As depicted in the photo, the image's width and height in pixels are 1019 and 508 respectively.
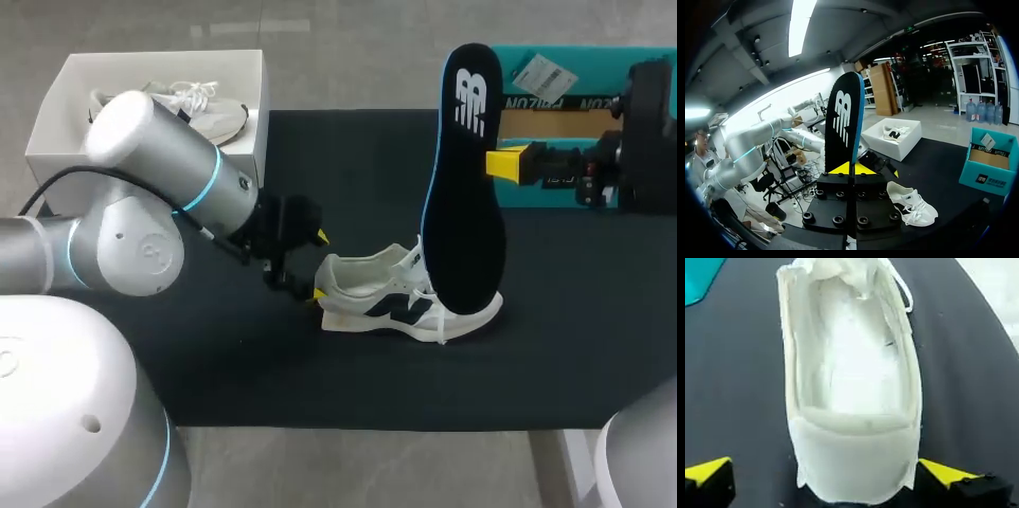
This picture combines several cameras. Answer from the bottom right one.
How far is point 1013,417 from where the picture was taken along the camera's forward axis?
0.642 feet

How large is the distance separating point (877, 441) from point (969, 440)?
0.134 m

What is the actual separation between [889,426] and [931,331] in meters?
0.190

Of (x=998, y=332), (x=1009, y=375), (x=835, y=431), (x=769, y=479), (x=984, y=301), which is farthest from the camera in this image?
(x=984, y=301)

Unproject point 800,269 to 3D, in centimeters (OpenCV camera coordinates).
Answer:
(-3.2, -7.6, 15.0)

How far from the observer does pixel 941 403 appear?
0.210 m

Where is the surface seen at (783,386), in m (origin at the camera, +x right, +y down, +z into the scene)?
(-0.066, 0.003, 0.232)

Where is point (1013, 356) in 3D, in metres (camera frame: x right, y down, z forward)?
(0.180, -0.027, 0.230)

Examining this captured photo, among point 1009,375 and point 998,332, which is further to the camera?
point 998,332

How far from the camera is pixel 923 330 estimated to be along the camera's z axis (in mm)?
256

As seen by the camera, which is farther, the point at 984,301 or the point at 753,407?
the point at 984,301

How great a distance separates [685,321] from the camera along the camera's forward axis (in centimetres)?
31.0

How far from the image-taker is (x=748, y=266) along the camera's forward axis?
371 mm

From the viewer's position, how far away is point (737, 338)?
0.274 m

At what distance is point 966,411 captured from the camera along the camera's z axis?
0.204m

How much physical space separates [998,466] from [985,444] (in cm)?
2.3

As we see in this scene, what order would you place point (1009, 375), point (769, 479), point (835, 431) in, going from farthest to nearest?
point (1009, 375)
point (769, 479)
point (835, 431)

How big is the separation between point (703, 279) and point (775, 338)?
0.682 ft

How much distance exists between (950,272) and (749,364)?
0.976 ft

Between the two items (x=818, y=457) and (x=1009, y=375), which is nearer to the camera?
(x=818, y=457)

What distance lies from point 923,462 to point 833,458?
41 millimetres

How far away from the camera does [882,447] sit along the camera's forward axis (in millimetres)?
96

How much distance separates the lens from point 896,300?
135mm
